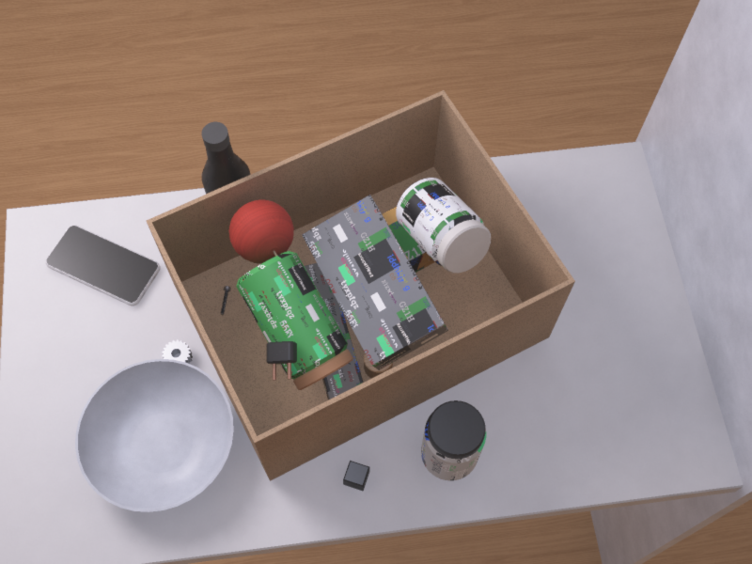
### Given 2 m, is the phone @ <102, 265> nearer the camera than that? (Y/N)
Y

### What is the distance between the camera and the jar @ <453, 440>?
1.04 m

### What is the distance between the camera and the cube @ <356, 476>?
1.11 m

### Report the depth value at the box @ <374, 283>.
1.11 m

### depth of the spot at <501, 50>
2.34 m

### For this image, is the spot at <201, 479> less than 2 m away from the camera? (Y/N)
Y

### Tell me the distance from the camera to the spot at <102, 258>.
1.25 m

### Is the spot at <306, 421> at a shallower depth than the spot at <638, 191>? (Y/N)
Y

